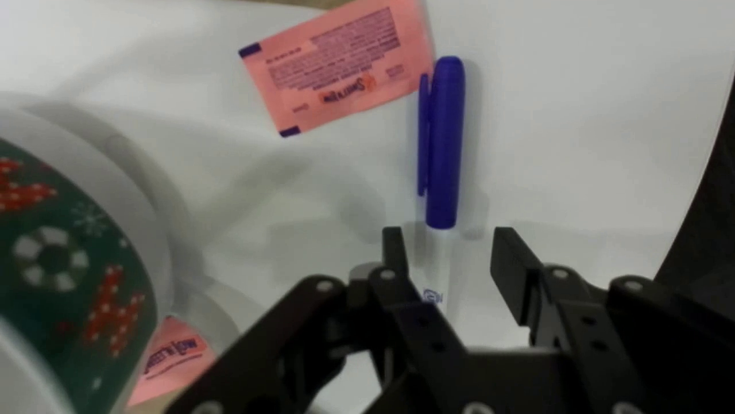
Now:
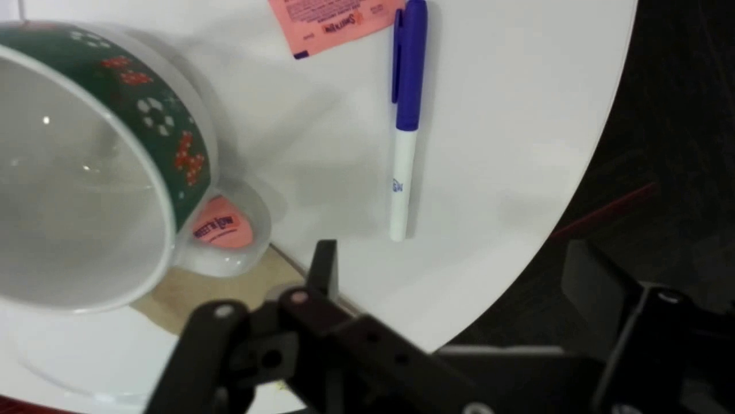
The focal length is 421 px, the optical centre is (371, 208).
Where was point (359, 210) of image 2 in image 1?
hidden
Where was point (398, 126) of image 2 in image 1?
[429, 223]
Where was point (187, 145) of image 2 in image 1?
[113, 291]
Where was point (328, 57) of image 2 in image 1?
[327, 132]
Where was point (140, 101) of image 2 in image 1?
[22, 238]
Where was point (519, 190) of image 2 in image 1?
hidden
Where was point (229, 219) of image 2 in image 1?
[192, 343]
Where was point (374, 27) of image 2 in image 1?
[390, 94]
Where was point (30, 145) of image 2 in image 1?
out of view
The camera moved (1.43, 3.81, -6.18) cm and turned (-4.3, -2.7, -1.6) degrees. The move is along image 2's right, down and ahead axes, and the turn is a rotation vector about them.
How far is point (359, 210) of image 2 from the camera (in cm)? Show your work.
Same point in image 1: hidden, so can't triangulate
Depth by eye ≈ 26.4 cm
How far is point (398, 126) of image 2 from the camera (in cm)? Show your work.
Same point in image 1: (429, 223)
Lens distortion: small
Without the rotation = (429, 223) rotated by (4.3, 2.7, 1.6) degrees = (449, 193)
Parallax in y = 193 − 126 = 67 px
Pixels from centre = 193 − 208 = -15 px
Depth = (focal length × move down − pixels from centre × move ahead) / parallax = (421 × 3.81 − (-15) × (-6.18)) / 67 = (1604.01 − 92.7) / 67 = 1511.31 / 67 = 22.6 cm
